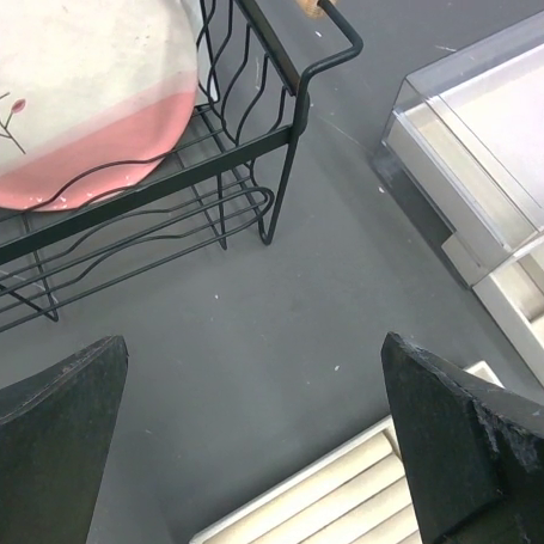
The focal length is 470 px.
How deep is the plate at x=7, y=98 relative to the fingertips, in the gripper's pointing direction (cm)? Answer in a sentence.
Answer: The plate at x=7, y=98 lies ahead of the gripper tips, along the gripper axis, by 21.3 centimeters.
Tell me whether the plate at x=7, y=98 is left or right of the end effector. Answer in a sentence.
Answer: To grasp the plate at x=7, y=98, the jaws have to slide left.
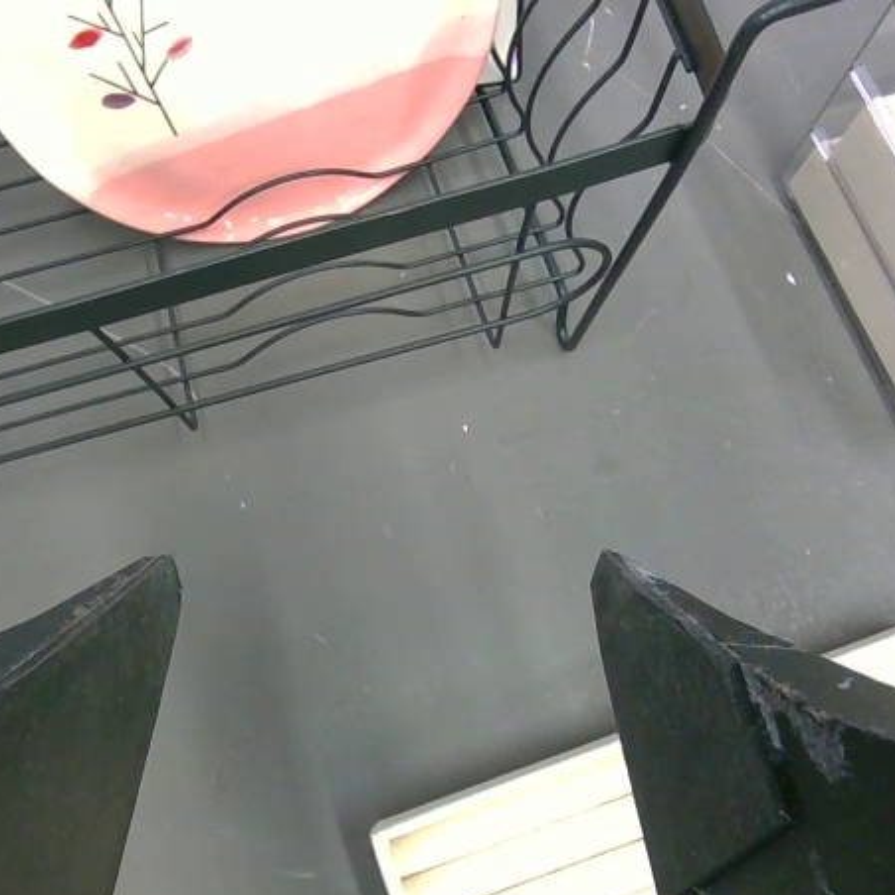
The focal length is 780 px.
How deep is the pink-and-white plate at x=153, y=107 relative to the fingertips, in the gripper's pointing direction (cm)? Answer in a sentence.
Answer: The pink-and-white plate lies ahead of the gripper tips, along the gripper axis, by 23.9 centimeters.
Tell me whether the pink-and-white plate is left or right of the end effector. Answer in a sentence.
Answer: To grasp the pink-and-white plate, the jaws have to slide left.
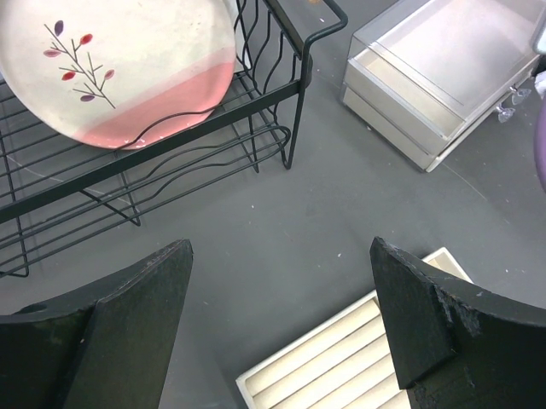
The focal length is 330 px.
How deep is the plate at x=101, y=68 relative to the fingertips, in the gripper's pointing direction (cm)? Answer in a sentence.
Answer: The plate at x=101, y=68 lies ahead of the gripper tips, along the gripper axis, by 21.8 centimeters.
Tell me whether the plate at x=101, y=68 is left or right of the end effector. Answer in a sentence.
Answer: To grasp the plate at x=101, y=68, the jaws have to slide left.
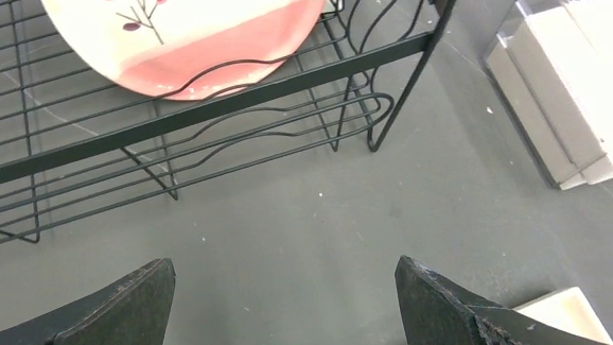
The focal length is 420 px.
How deep is the pink-and-white plate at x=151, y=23 relative to the fingertips, in the gripper's pointing direction (cm)? Answer in a sentence.
Answer: The pink-and-white plate lies ahead of the gripper tips, along the gripper axis, by 23.6 centimeters.
Tell me whether the pink-and-white plate is left or right of the end effector. Answer in a sentence.
Answer: To grasp the pink-and-white plate, the jaws have to slide left.
